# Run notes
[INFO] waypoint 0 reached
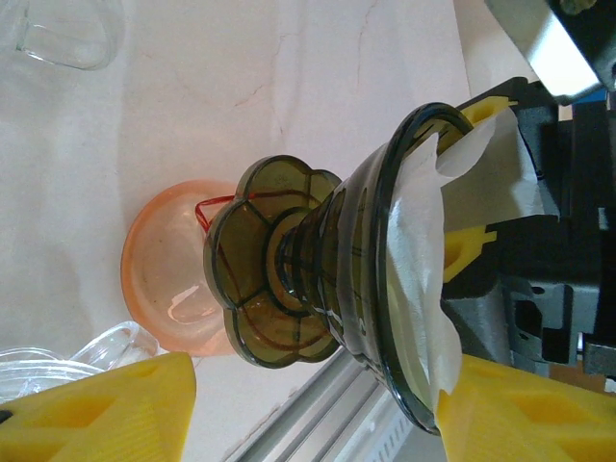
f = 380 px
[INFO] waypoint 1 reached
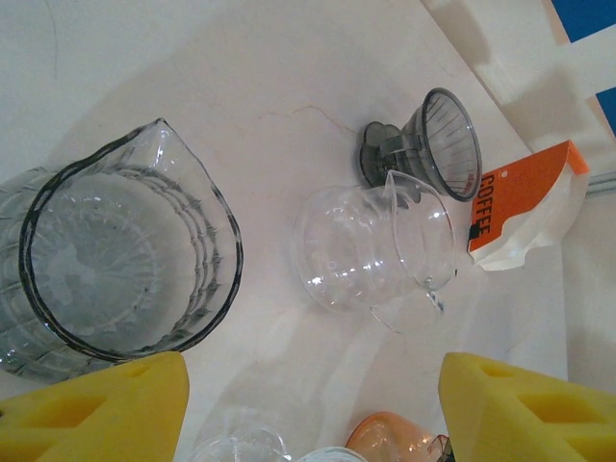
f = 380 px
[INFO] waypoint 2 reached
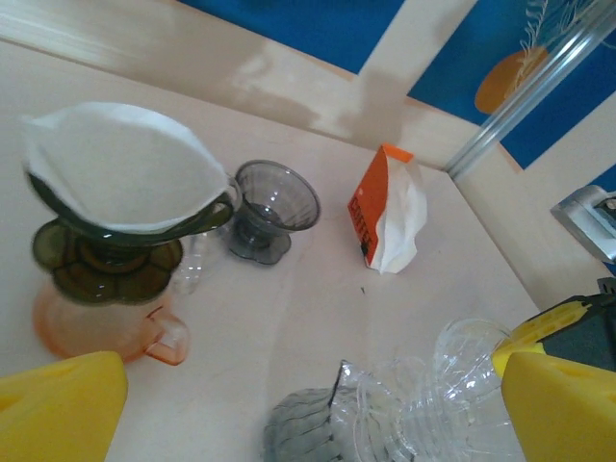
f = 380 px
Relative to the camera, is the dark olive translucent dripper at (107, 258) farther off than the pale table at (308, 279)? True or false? False.
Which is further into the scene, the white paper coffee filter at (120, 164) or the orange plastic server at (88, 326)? The orange plastic server.
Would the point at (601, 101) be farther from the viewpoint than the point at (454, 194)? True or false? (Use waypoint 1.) True.
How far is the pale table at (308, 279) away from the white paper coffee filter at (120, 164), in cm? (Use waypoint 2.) 29.5 centimeters.
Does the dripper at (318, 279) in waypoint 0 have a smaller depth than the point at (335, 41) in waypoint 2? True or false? True.
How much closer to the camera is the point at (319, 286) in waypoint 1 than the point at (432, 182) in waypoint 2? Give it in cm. 54.8 centimeters.
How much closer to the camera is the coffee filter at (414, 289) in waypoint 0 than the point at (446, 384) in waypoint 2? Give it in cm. 15.5 centimeters.
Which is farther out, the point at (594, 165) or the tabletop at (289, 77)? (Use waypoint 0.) The tabletop at (289, 77).
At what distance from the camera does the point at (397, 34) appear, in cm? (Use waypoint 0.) 44.2 centimeters.
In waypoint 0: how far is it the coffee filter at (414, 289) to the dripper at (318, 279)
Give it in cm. 4.7 centimeters.
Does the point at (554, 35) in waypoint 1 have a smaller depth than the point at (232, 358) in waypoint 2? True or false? False.
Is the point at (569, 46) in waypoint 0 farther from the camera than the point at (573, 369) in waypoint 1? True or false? False.
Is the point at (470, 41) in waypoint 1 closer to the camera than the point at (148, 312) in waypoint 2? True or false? False.
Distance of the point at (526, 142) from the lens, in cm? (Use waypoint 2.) 83.5 centimeters.
